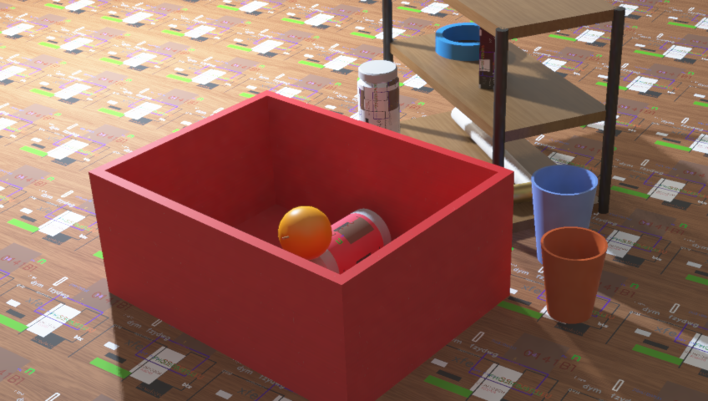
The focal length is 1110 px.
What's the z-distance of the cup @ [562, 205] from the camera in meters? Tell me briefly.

Somewhere near 1.35 m.

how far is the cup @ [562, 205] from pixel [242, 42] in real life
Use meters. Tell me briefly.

Estimated: 0.99 m.

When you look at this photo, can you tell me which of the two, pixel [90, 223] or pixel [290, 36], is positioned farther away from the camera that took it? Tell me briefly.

That's pixel [290, 36].

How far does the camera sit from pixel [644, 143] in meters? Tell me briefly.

Maybe 1.71 m.

